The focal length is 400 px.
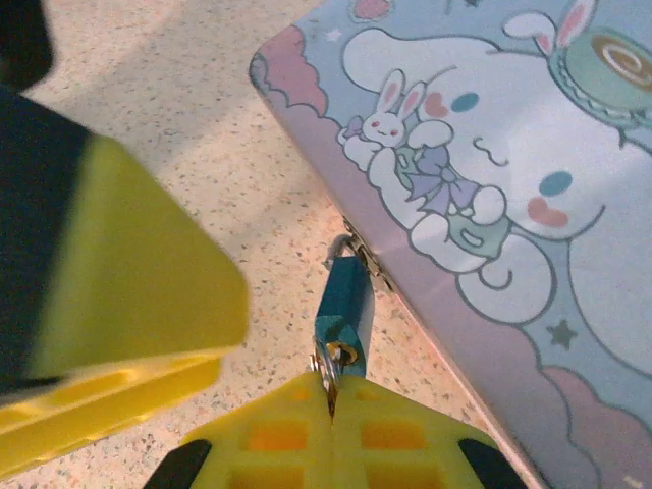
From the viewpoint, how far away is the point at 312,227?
19.8 cm

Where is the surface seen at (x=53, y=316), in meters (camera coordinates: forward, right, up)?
(0.045, -0.031, -0.008)

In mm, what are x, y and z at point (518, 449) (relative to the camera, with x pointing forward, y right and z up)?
(82, 39, -42)

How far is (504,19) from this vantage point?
0.119 meters

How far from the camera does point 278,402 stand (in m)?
0.077

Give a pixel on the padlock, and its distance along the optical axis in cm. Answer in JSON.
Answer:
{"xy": [342, 293], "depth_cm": 9.9}

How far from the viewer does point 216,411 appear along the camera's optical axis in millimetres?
176

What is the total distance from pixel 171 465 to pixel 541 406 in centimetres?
7.2

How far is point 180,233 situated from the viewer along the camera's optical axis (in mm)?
63

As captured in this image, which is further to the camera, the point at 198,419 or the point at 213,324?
the point at 198,419

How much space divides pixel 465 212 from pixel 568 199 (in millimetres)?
24

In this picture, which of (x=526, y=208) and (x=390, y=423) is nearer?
(x=390, y=423)

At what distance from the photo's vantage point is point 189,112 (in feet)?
0.841

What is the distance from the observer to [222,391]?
179mm

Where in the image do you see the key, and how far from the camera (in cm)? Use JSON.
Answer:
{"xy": [329, 363], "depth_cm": 9.0}

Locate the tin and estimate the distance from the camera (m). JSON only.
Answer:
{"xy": [509, 153], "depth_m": 0.103}

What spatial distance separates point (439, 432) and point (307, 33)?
13.4cm

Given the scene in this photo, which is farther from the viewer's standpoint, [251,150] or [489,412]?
[251,150]

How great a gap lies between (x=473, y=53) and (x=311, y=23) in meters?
0.059

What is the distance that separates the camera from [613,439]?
3.01 inches
